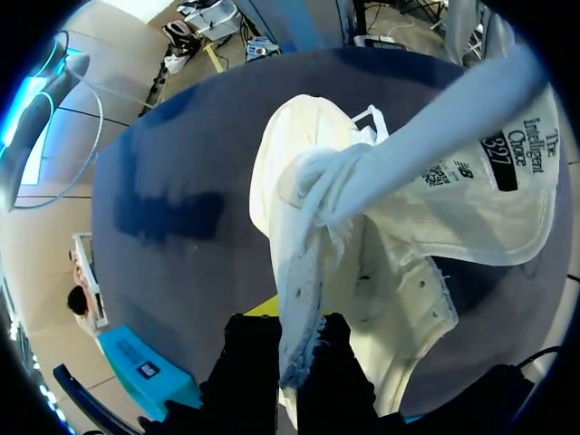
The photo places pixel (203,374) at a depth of twenty-nine centimetres.
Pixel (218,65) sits one hundred seventeen centimetres from the camera.
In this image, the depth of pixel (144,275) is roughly thirty-three centimetres.
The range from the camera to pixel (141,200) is thirty-two centimetres.
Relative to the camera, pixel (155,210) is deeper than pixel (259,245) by seven centimetres.
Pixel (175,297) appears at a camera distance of twenty-nine centimetres.
